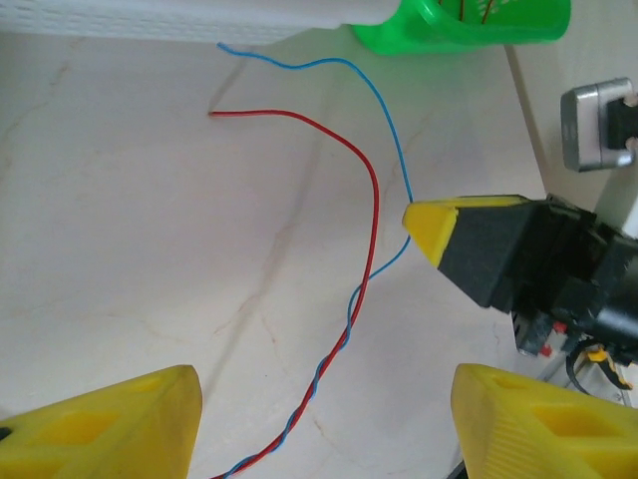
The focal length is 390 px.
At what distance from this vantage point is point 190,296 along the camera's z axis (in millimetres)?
251

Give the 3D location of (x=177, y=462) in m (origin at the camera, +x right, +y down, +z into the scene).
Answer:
(-0.030, 0.047, 0.082)

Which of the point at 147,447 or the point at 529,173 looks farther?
the point at 529,173

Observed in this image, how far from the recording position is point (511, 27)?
0.335 m

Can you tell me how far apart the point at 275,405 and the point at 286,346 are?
0.041 meters

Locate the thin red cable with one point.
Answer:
(376, 195)

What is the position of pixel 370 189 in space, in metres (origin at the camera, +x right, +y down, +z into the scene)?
(0.045, -0.044, 0.348)

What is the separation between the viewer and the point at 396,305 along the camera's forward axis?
349mm

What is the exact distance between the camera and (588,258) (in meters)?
0.175

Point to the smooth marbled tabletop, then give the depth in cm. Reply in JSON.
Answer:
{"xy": [129, 249], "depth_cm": 23.4}

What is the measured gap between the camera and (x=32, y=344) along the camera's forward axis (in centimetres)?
20.3

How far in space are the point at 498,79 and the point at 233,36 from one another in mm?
374

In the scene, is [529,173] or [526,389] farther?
[529,173]

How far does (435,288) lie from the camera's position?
380 millimetres

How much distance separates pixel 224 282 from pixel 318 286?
7.6 cm

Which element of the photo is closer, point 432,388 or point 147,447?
point 147,447

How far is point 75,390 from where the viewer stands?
211mm

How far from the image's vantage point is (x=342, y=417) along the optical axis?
11.96 inches

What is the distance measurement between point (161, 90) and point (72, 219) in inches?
3.95
